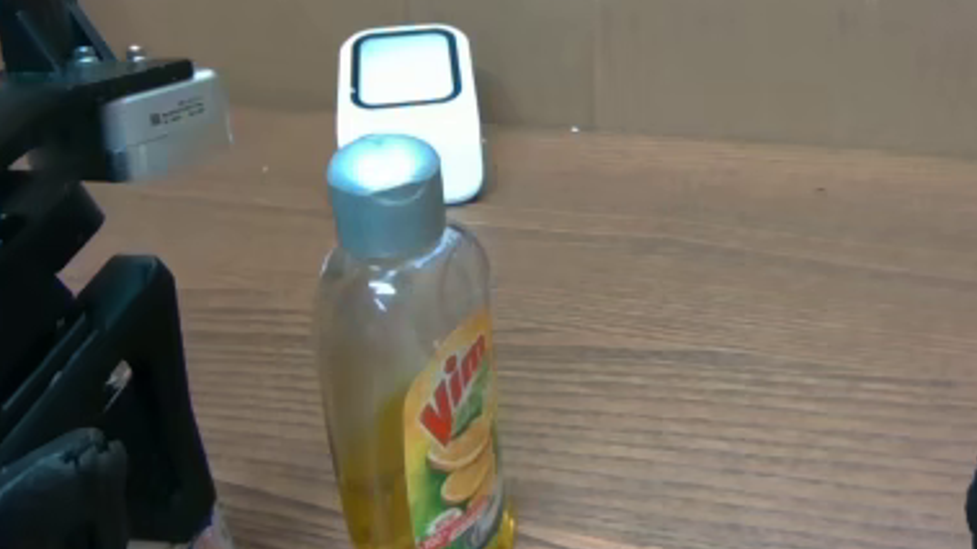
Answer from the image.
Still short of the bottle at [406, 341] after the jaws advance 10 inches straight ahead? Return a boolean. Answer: false
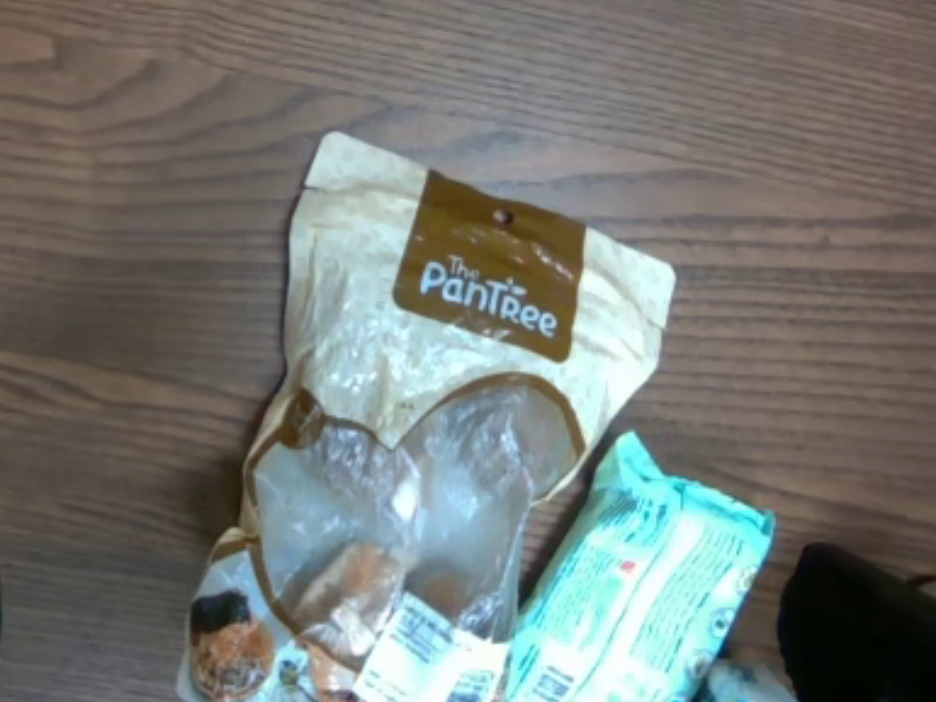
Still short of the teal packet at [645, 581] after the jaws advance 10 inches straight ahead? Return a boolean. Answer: false
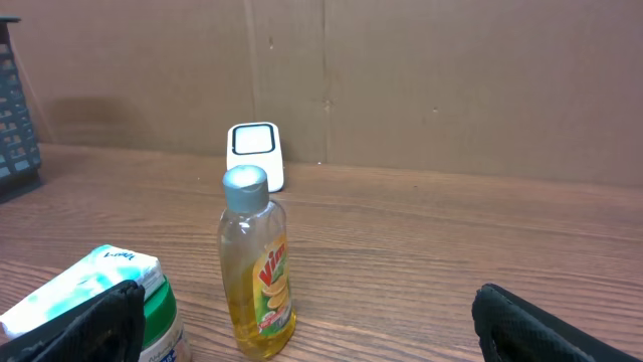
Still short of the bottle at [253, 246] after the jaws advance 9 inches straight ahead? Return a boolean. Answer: false
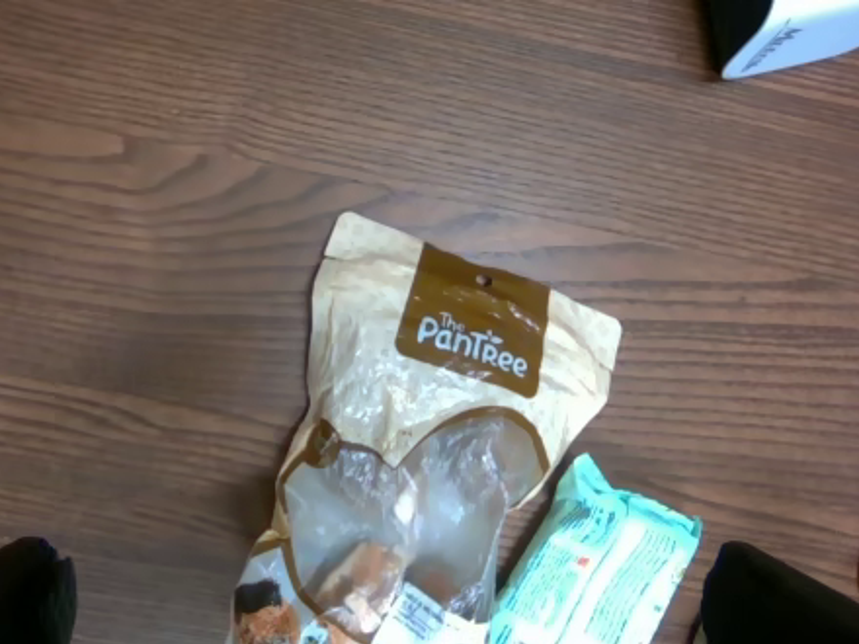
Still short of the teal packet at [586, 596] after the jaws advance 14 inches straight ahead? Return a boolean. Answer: false
